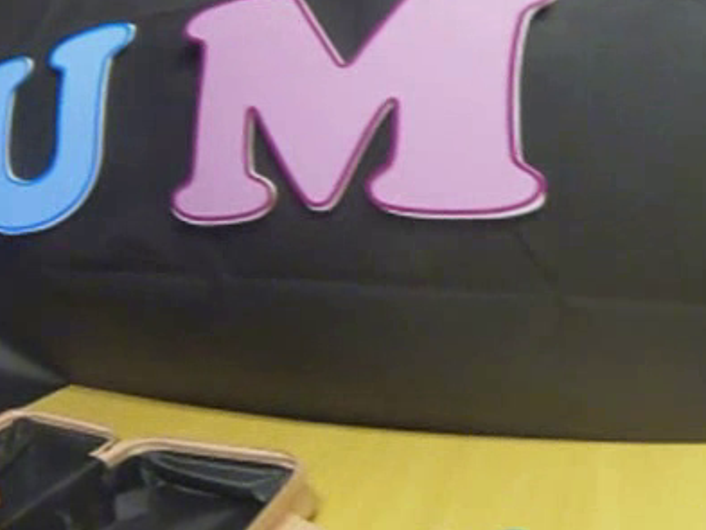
the spot at pixel <512, 200> distance from viewpoint: 17.8 inches.
the spot at pixel <523, 388> distance from viewpoint: 20.3 inches.
the spot at pixel <354, 340> distance from viewpoint: 22.3 inches.
the spot at pixel <586, 263> distance from viewpoint: 17.6 inches.
the spot at pixel <460, 173> distance from viewpoint: 18.2 inches.
